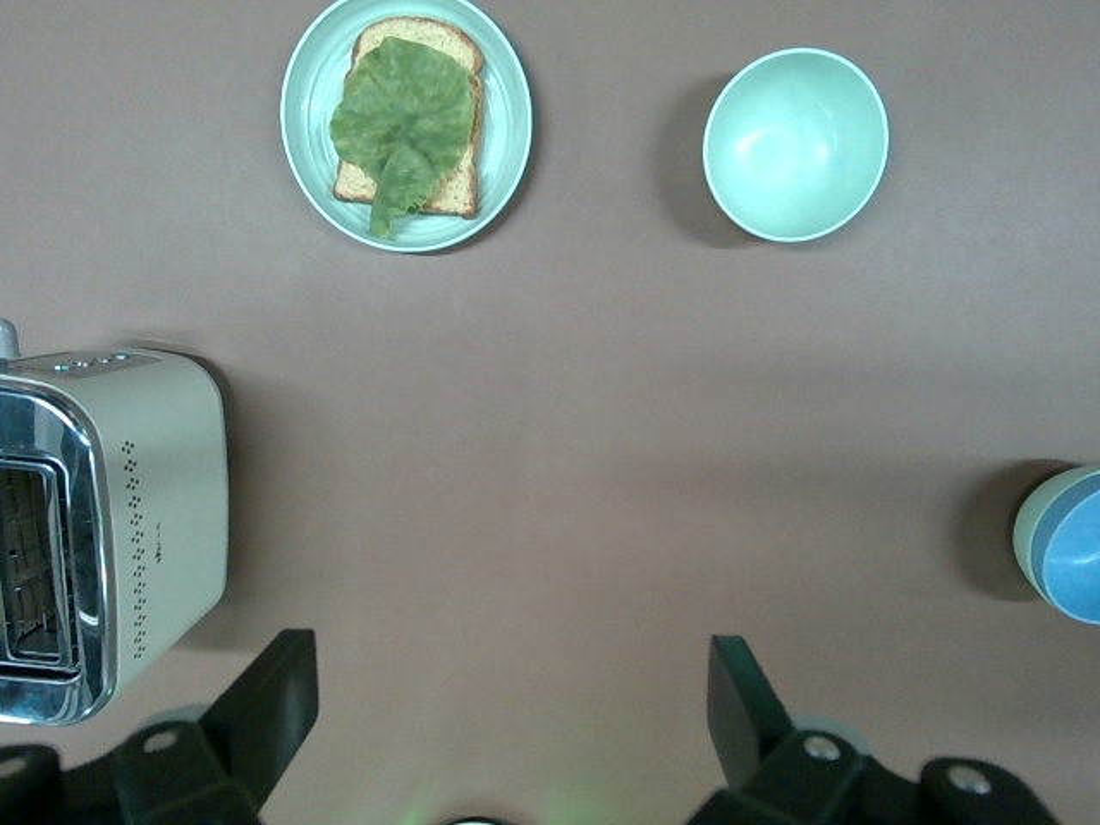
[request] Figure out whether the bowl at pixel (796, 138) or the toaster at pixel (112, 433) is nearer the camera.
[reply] toaster
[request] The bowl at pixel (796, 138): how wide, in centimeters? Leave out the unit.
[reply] 13.3
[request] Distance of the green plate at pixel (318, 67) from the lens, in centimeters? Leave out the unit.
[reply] 52.4
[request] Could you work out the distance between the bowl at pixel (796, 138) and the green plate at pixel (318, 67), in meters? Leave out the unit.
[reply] 0.383
